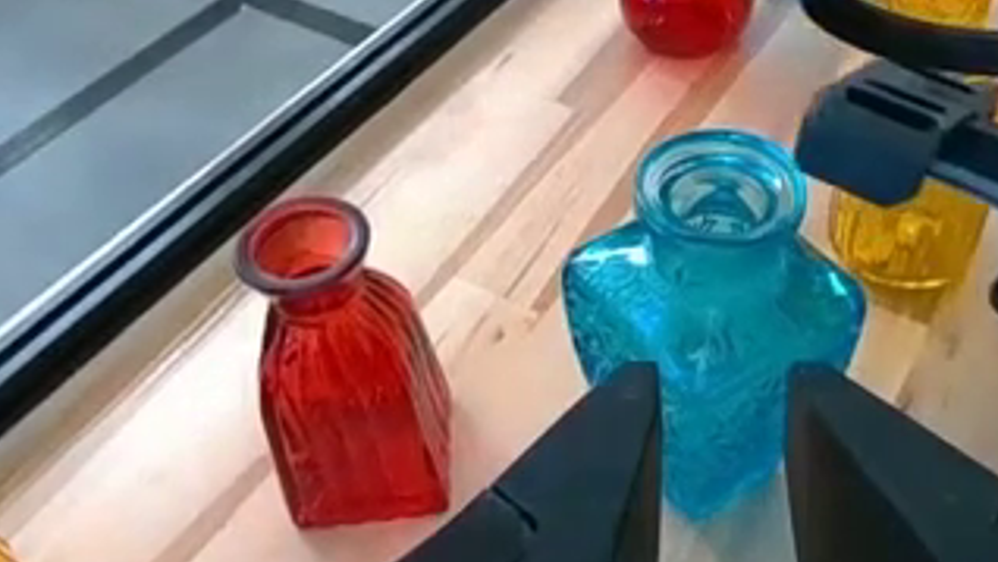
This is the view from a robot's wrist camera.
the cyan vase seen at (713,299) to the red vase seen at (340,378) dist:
4 in
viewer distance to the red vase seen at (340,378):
12 in
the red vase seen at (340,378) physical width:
2 in
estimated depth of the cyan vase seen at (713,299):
11 in
